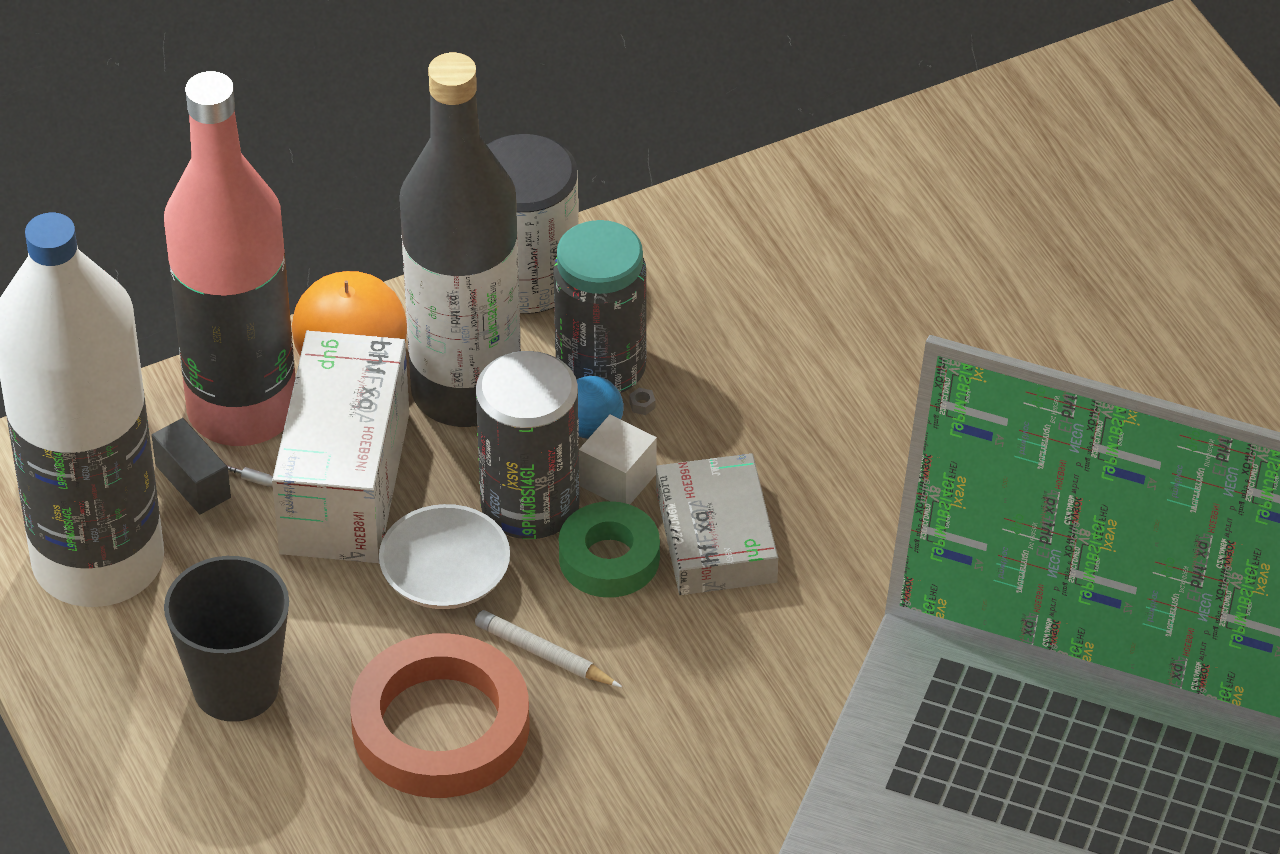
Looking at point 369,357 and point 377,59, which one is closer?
point 369,357

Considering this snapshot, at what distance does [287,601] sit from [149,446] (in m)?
0.14

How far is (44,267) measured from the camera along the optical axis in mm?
2653

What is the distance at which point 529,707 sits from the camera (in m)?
2.80

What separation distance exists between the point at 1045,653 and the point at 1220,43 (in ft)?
1.99

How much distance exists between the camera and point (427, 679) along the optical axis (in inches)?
110.78

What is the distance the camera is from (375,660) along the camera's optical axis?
9.171 feet

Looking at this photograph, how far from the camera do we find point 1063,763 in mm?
2755

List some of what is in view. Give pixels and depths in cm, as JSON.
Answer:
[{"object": "bottle", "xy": [78, 423], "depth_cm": 271.8}]

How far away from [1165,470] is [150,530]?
660mm

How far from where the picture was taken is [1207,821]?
272.6 cm

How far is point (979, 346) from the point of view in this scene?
3.01m

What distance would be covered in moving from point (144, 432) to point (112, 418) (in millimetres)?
51

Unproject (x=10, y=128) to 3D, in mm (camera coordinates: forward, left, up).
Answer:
(4223, 610, 289)

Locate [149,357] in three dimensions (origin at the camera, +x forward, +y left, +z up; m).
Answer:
(4.027, 0.453, 0.064)

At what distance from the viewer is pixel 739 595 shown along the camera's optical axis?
286.1 centimetres

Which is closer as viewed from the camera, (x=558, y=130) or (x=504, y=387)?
(x=504, y=387)

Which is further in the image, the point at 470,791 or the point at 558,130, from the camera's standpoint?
the point at 558,130
